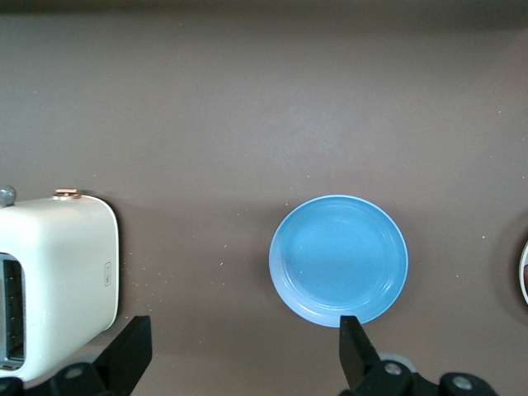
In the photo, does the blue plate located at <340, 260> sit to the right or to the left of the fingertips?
right
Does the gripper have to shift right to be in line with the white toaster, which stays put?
no
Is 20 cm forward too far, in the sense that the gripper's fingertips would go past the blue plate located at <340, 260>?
no
